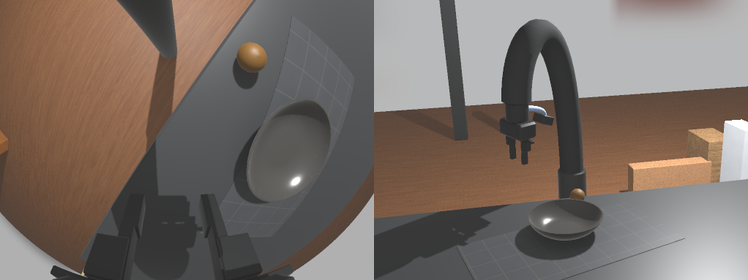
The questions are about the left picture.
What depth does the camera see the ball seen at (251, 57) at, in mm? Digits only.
154
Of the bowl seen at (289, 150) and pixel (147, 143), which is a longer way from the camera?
pixel (147, 143)
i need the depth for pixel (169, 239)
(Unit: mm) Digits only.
323
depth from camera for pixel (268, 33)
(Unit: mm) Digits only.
173
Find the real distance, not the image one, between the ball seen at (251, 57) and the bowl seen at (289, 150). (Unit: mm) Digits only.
177
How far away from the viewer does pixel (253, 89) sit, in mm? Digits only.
205
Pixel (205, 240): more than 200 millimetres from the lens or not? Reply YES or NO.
YES
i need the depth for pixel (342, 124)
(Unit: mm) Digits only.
230
